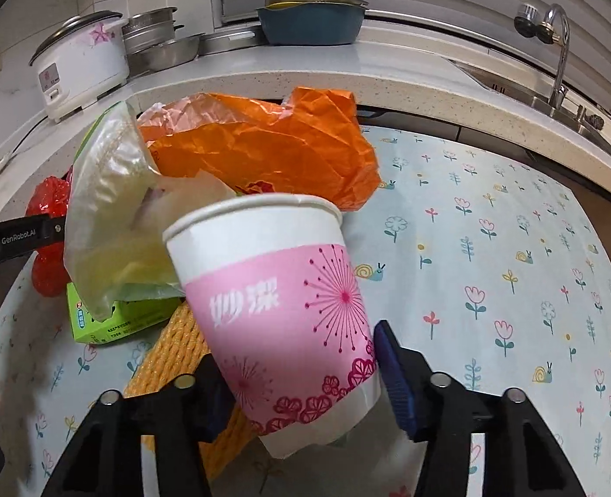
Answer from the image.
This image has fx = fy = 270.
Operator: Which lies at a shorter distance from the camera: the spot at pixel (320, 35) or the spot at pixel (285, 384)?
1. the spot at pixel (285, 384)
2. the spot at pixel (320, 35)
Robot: 1. the spot at pixel (285, 384)
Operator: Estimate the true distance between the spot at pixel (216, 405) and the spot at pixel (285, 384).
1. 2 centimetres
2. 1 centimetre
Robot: 1. 2 centimetres
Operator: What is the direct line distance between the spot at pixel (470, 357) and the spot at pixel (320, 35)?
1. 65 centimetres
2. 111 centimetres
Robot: 1. 65 centimetres
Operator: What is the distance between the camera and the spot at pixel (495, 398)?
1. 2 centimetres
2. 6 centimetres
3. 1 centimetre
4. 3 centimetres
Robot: 2. 6 centimetres
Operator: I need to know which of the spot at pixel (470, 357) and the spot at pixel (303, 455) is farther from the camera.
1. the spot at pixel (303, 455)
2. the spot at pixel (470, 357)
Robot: 2. the spot at pixel (470, 357)
